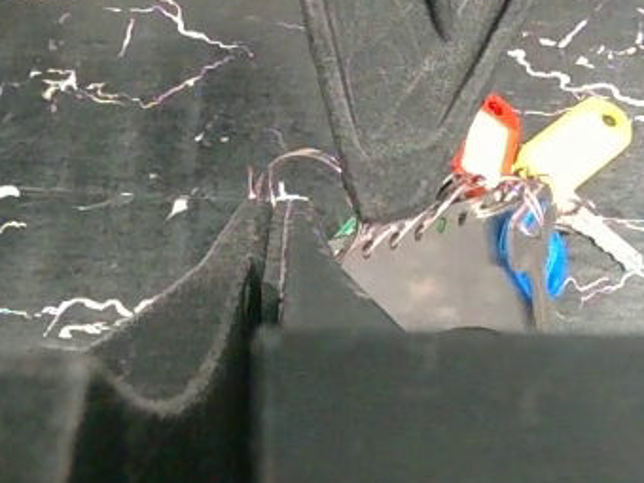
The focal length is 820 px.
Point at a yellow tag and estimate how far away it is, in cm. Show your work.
Pixel: (572, 148)
Opposite edges: (553, 121), (595, 173)
Size in pixels = √((595 - 553)² + (173 - 121)²) = 67 px
Real size ≈ 2.3 cm
Depth = focal length × real size / size in pixels = 820 × 2.3 / 67 = 28.1 cm
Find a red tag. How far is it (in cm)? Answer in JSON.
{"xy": [489, 148], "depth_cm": 28.1}
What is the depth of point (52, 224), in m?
0.263
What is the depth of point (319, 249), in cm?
11.3
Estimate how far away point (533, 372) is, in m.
0.033
